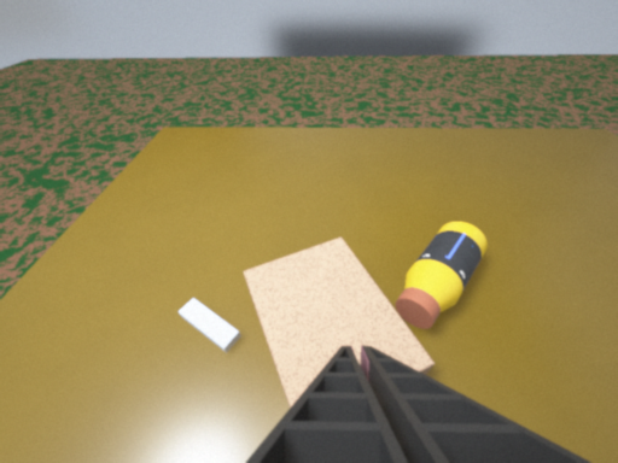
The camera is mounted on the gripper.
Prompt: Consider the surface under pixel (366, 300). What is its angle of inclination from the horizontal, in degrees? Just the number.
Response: 0

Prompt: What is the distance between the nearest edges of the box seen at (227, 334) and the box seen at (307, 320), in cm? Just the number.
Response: 1.8

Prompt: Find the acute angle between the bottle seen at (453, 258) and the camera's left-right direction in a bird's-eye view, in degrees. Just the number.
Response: 49

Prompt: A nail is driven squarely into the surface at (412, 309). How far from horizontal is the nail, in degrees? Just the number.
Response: 0

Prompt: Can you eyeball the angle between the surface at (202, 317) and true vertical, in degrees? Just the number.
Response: 90

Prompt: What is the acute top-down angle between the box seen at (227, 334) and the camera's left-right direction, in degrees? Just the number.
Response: 34

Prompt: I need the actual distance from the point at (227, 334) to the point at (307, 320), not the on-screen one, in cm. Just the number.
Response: 6.5

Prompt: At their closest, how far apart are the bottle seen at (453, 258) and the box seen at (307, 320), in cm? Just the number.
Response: 0.7

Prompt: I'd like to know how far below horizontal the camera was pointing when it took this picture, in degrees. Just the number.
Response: 45

